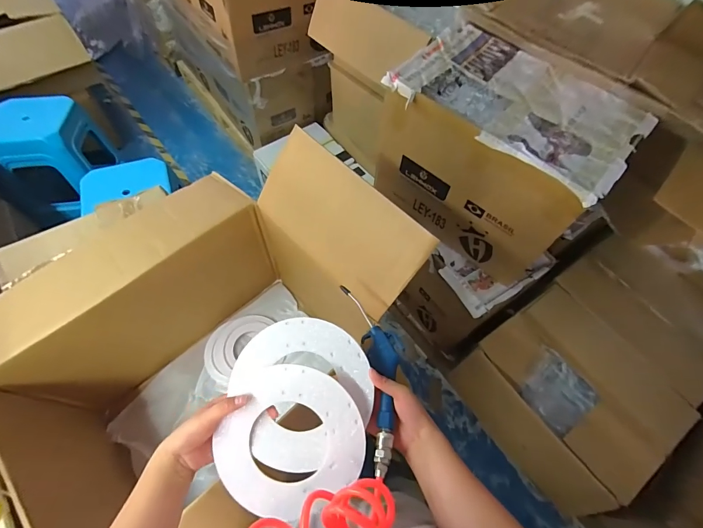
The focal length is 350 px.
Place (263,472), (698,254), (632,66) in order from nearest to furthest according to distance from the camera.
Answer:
(263,472), (632,66), (698,254)

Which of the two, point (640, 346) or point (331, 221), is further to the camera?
point (640, 346)

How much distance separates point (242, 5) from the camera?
3.995ft

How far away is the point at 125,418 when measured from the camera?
3.008 feet

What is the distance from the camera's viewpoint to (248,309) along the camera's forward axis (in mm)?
1095

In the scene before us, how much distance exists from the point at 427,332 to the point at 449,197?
0.639 m

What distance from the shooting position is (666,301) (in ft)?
3.533

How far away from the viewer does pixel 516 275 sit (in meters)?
1.043

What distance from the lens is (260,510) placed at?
0.446 meters

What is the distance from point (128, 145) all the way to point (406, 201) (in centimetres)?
162.2

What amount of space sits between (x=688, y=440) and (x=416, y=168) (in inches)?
41.65

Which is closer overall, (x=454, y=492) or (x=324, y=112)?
(x=454, y=492)

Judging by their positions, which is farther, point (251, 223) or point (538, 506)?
point (538, 506)

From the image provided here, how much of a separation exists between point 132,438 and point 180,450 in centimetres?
60.0

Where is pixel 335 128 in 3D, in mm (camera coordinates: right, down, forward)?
(-76, -642, 1662)

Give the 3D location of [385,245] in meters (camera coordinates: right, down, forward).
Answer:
(0.062, -0.034, 0.634)

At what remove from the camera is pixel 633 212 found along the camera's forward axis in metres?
1.099

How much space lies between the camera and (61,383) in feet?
2.535

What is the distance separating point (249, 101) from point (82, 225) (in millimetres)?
864

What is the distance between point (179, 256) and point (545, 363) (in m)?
1.076

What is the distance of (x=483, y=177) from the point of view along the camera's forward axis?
2.705ft

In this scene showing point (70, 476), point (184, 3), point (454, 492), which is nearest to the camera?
point (454, 492)

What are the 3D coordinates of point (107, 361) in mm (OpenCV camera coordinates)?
(-591, 235, 851)
